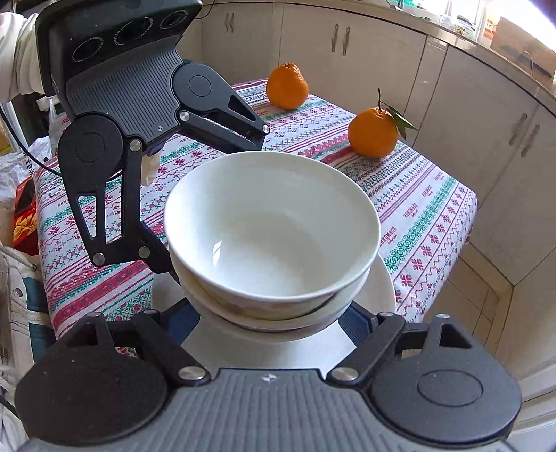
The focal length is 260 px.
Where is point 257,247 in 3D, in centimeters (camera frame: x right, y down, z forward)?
(-0.7, 0.5, 15.1)

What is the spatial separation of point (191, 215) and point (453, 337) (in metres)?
0.13

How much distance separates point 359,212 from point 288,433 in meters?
0.11

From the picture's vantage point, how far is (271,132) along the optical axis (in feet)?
1.31

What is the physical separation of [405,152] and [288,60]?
3.527 ft

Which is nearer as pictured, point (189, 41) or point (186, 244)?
point (186, 244)

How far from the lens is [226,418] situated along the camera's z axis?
0.134ft

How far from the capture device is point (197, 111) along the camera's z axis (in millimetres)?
156

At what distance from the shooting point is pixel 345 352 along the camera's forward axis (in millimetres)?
178

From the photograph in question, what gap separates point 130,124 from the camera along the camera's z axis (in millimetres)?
128

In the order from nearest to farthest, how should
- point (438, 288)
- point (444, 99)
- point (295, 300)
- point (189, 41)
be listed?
point (295, 300) < point (438, 288) < point (444, 99) < point (189, 41)

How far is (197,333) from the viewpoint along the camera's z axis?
175 mm

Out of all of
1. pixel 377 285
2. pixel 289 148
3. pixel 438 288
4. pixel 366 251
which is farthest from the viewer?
pixel 289 148

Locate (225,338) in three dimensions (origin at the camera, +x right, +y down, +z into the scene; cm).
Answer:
(-3.1, 7.2, 17.5)

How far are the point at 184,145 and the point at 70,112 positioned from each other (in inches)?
10.72

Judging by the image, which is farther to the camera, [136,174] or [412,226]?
[412,226]

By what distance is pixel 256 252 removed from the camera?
148mm

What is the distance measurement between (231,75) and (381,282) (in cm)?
181.5

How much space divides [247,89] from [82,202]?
0.43 m

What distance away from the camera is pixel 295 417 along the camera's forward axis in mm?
41

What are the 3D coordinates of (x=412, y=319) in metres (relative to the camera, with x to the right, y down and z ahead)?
(0.140, 0.079, 0.217)

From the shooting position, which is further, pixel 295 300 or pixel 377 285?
pixel 377 285

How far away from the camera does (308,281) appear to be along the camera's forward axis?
0.14 m
